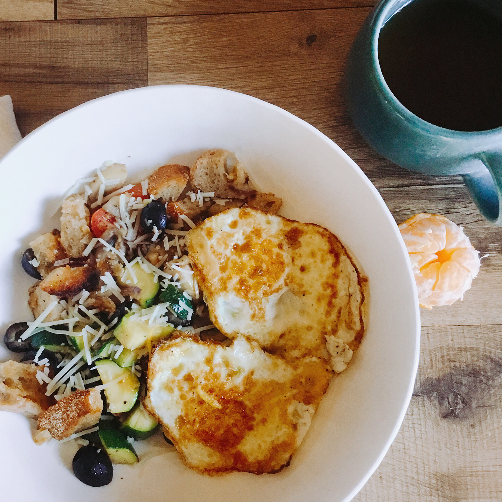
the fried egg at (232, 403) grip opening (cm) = 8.2
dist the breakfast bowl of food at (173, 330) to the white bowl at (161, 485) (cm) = 7.8
